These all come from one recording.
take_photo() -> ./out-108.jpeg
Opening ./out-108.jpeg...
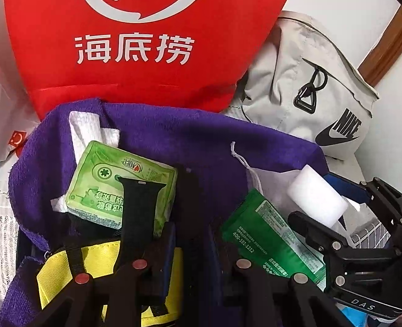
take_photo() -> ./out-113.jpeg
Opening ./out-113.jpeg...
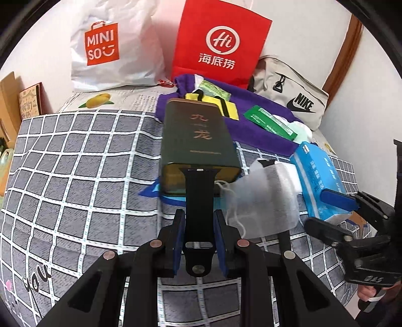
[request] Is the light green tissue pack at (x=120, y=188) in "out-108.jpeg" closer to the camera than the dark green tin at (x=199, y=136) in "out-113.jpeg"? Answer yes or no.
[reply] Yes
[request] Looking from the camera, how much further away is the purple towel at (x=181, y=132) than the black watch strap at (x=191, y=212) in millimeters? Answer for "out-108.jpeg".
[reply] 57 millimetres
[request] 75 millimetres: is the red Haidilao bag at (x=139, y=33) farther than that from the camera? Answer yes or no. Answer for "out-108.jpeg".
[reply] Yes
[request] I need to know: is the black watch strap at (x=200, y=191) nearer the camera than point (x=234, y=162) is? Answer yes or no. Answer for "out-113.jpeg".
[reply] Yes
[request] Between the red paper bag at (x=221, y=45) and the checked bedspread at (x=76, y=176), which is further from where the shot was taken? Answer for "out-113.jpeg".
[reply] The red paper bag
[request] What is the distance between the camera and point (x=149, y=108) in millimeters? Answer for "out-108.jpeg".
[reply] 167 millimetres
